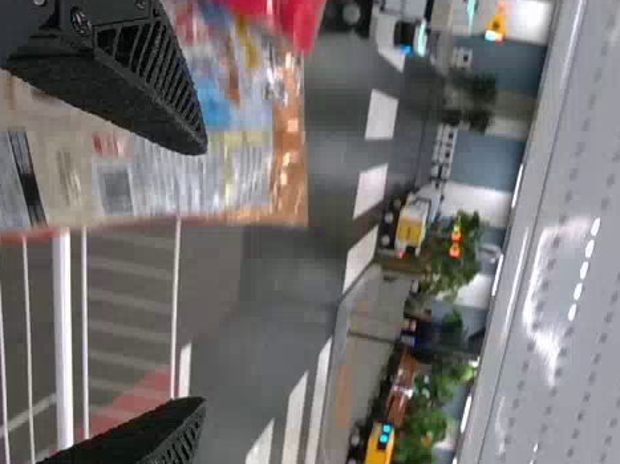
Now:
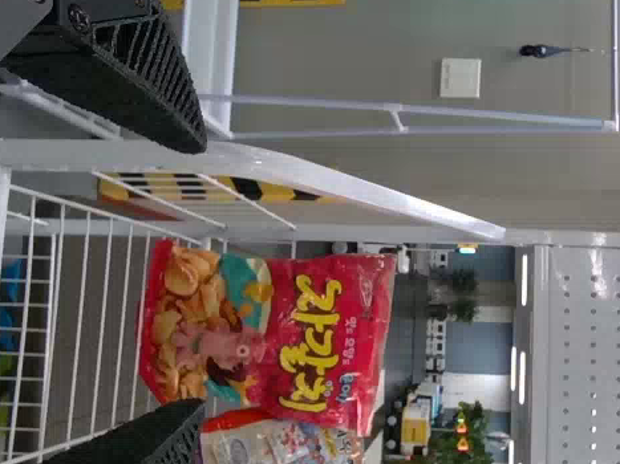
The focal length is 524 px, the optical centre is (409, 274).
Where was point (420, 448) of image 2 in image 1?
[413, 248]
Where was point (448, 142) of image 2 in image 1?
out of view
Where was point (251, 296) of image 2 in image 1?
out of view
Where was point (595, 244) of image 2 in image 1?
out of view
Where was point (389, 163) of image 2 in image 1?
out of view
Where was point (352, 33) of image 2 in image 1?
out of view
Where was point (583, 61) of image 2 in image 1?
out of view
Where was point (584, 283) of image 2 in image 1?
out of view
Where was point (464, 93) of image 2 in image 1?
out of view
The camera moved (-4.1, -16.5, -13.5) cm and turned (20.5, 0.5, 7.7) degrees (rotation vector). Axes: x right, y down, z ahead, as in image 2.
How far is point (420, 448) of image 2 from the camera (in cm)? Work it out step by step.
Same point in image 1: (413, 248)
Lens distortion: small
Without the rotation = (413, 248) rotated by (-20.5, -0.5, -7.7) degrees = (418, 440)
Shift in y = 440 - 448 = -8 px, too small to triangulate
Depth by eye ≈ 805.0 cm
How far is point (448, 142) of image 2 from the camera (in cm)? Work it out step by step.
Same point in image 1: out of view, so can't triangulate
Depth by eye ≈ 156.5 cm
